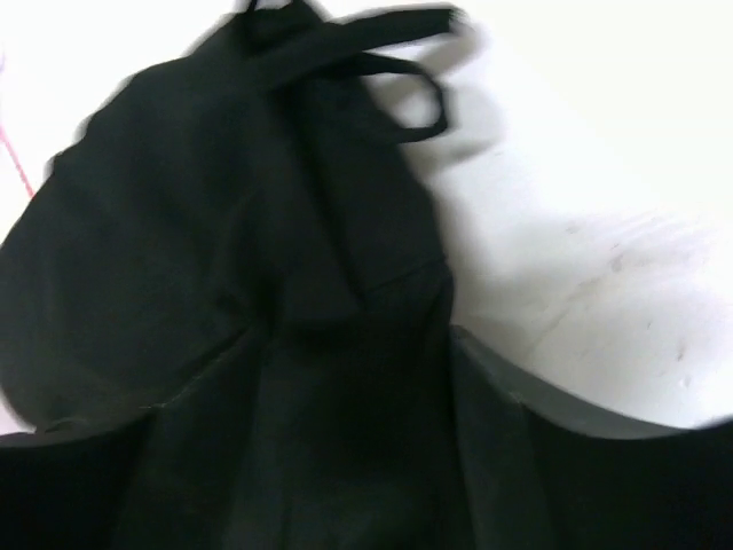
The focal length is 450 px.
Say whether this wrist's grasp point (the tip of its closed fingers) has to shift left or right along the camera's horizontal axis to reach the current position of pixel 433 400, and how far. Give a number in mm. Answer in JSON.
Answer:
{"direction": "right", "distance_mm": 28}

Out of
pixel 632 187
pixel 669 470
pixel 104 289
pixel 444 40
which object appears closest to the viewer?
pixel 669 470

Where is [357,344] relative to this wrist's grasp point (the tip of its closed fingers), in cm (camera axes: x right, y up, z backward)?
(0.1, -0.4, -1.1)

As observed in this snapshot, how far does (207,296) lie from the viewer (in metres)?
0.182

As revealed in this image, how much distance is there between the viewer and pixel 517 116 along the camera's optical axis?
0.535ft

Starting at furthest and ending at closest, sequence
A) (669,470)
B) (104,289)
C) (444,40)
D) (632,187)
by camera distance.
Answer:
(104,289), (444,40), (632,187), (669,470)

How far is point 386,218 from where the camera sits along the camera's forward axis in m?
0.163

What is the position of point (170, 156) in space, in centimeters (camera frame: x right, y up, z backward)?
(-8.0, 4.9, -18.0)

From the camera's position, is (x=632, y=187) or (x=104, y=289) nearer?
(x=632, y=187)

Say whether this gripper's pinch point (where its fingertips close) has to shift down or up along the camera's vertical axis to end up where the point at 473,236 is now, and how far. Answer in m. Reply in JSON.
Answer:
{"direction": "up", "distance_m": 0.036}

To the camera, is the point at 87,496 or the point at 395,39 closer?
the point at 87,496

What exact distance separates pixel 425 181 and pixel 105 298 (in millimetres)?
154

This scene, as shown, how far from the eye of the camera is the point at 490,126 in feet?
0.556

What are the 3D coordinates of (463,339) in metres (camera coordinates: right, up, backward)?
(0.026, -0.017, -0.127)

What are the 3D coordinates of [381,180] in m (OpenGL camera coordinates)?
(0.005, 0.035, -0.164)

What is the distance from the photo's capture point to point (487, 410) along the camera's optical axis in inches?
3.84

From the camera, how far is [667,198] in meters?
0.144

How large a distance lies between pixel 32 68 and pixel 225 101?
311 millimetres

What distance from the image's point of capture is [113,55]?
293 mm

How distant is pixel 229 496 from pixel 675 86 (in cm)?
17.2

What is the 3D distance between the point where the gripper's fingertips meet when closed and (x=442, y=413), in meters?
0.041

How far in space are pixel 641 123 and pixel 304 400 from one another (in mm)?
144

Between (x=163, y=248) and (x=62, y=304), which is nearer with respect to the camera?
(x=163, y=248)

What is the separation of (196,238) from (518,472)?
150mm

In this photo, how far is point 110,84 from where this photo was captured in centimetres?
30.5

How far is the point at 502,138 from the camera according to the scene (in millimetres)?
168

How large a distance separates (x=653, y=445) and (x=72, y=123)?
425 mm
